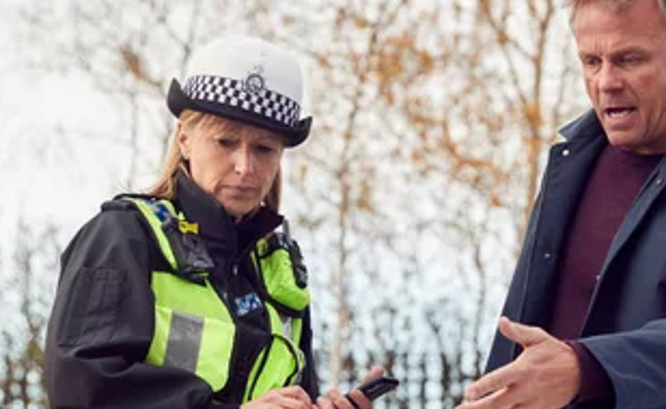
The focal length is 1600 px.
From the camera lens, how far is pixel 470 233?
10877 millimetres

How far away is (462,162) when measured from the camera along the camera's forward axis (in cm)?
1058

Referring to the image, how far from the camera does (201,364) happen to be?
310cm

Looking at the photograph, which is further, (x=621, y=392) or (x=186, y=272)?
(x=186, y=272)

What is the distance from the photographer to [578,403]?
8.64 feet

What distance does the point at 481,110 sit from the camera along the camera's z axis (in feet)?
35.2

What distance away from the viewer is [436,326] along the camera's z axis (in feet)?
34.3

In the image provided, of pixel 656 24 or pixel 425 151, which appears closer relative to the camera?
pixel 656 24

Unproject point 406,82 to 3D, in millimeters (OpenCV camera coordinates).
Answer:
(495, -821, 10819)

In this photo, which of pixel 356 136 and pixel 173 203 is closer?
pixel 173 203

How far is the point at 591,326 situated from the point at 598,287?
0.25 ft

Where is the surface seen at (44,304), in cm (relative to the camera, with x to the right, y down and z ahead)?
(-187, 65, 1040)

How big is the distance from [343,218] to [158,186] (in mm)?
7410

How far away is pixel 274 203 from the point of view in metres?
3.53

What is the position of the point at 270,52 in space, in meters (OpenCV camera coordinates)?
(-0.13, -0.32, 3.38)

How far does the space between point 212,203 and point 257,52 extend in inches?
13.5

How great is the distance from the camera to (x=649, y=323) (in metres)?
2.74

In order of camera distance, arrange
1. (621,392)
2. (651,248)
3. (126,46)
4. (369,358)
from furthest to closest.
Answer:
(126,46), (369,358), (651,248), (621,392)

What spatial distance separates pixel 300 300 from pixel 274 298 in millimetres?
65

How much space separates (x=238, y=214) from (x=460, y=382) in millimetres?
7266

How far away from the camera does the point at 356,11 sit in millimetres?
11134

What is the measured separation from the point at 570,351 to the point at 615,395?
0.36 feet

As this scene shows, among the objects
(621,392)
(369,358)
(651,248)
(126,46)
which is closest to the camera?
(621,392)
